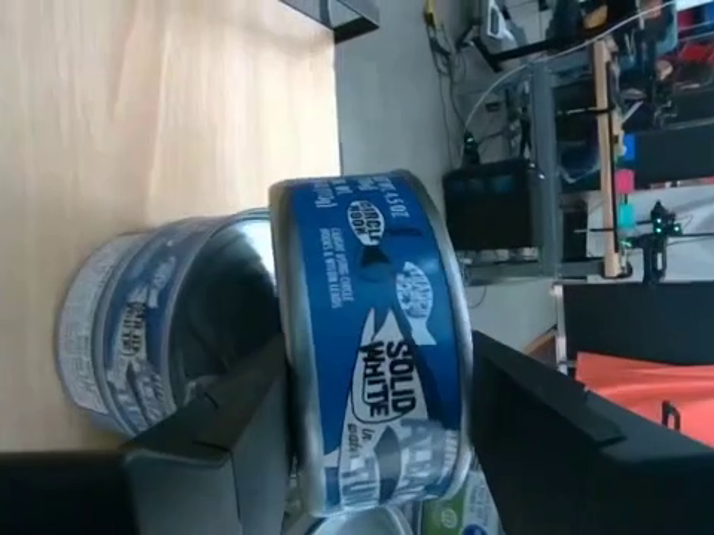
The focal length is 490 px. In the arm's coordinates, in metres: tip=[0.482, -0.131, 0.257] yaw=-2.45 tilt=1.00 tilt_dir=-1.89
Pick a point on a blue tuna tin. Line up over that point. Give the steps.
Blue tuna tin: at (368, 327)
Spot straight below the gripper: (111, 336)
Offset right in the picture ≈ -0.023 m (measured parallel to the ground, though from here the point appears right of the landing spot)
Offset up in the picture ≈ 0.006 m
Picture right, in the arm's axes = (cos(yaw), sin(yaw)) = (cos(-2.45), sin(-2.45)) = (-0.770, -0.638)
Picture up, in the arm's axes = (-sin(yaw), cos(yaw)) = (0.638, -0.770)
Move = offset right × picture right + offset up × picture up = -0.023 × (-0.770, -0.638) + 0.006 × (0.638, -0.770) = (0.022, 0.010) m
Goal = tip + move = (0.482, -0.131) + (0.022, 0.010) = (0.504, -0.121) m
Distance to move = √(0.022² + 0.010²) = 0.024 m
Already lined up (within 0.02 m)? 0.024 ≥ 0.02, so no
